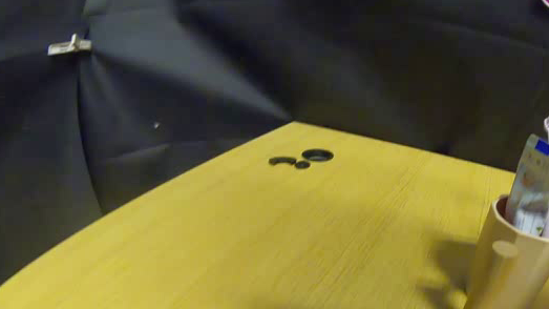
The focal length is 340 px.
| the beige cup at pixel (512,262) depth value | 159 mm |
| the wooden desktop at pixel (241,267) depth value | 305 mm |
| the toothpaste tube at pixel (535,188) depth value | 190 mm |
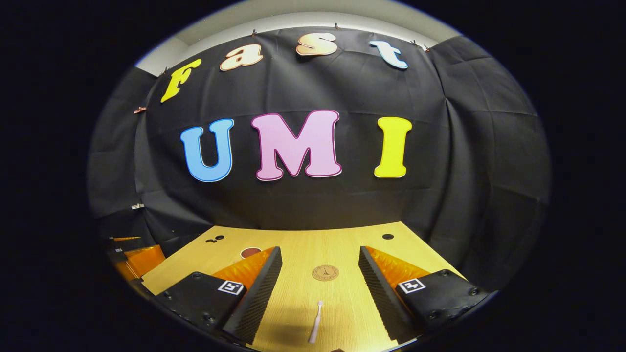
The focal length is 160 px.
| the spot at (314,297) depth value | 318 mm |
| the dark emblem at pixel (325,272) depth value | 431 mm |
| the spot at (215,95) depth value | 508 mm |
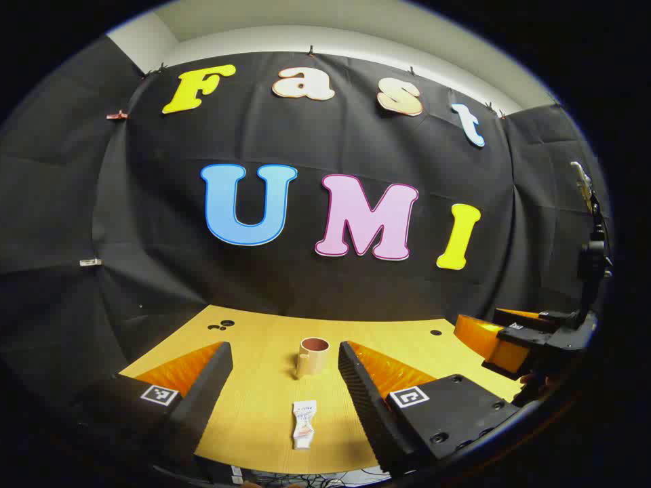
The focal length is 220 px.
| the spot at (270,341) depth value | 610 mm |
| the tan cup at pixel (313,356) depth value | 467 mm |
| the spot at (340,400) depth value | 381 mm |
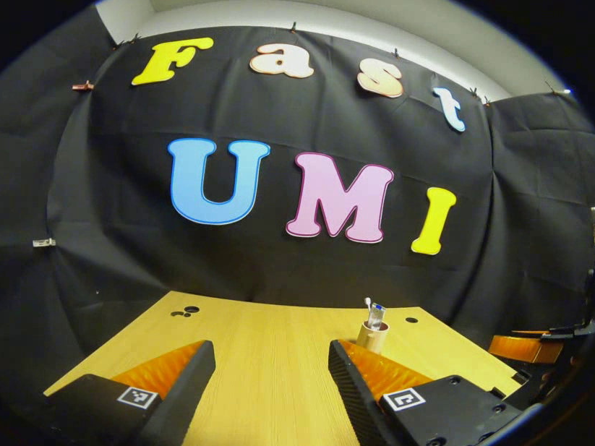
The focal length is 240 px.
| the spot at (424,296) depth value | 866 mm |
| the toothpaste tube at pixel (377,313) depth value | 531 mm |
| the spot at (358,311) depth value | 828 mm |
